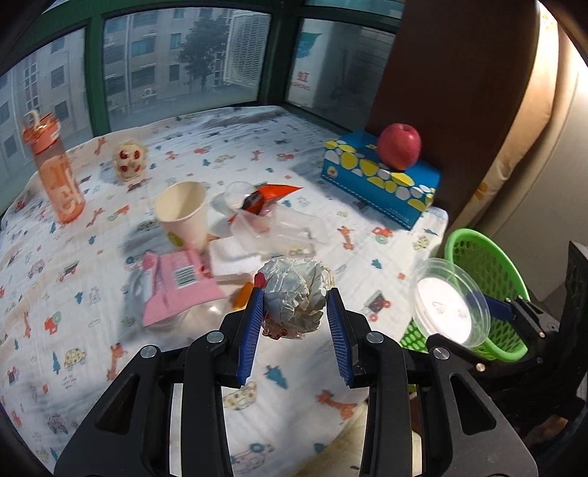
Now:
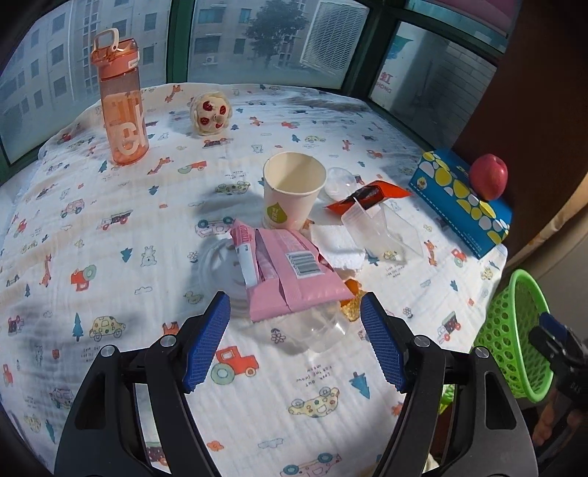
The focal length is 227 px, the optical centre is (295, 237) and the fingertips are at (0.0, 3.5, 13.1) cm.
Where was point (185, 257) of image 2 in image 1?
[119, 290]
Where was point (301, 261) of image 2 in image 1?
[183, 275]
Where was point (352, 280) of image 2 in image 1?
[249, 282]
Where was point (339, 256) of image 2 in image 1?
[235, 263]
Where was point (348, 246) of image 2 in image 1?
[242, 252]
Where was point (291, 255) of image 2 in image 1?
[176, 272]
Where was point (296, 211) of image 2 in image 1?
[188, 233]
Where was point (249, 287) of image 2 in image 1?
[144, 303]
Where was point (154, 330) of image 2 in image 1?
[105, 353]
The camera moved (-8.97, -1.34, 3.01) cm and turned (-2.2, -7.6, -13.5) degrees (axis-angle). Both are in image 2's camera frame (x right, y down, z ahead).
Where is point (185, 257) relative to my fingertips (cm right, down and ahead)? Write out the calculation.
Match in image 1: (119, 290)
Lens distortion: too large to triangulate
Depth ≈ 23.0 cm
Right of the camera ≈ -12.2 cm
Down from the camera ≈ 2.2 cm
From the fingertips = (right, down, depth) - fingertips = (-12.2, 2.2, 23.0) - (0.0, 3.5, 13.1) = (-12.2, -1.3, 9.9) cm
Between the fingers? no
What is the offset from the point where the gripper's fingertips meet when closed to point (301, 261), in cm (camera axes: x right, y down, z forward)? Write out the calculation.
Match in image 1: (183, 275)
Lens distortion: too large to triangulate
Depth ≈ 17.7 cm
Right of the camera = (x - centre x) × depth / focal length = (301 - 295) × 17.7 / 227 = 0.5 cm
Down from the camera = (y - centre y) × depth / focal length = (261 - 237) × 17.7 / 227 = 1.9 cm
From the fingertips = (right, down, depth) - fingertips = (0.5, 1.9, 17.7) - (0.0, 3.5, 13.1) = (0.5, -1.6, 4.6) cm
Between the fingers? no
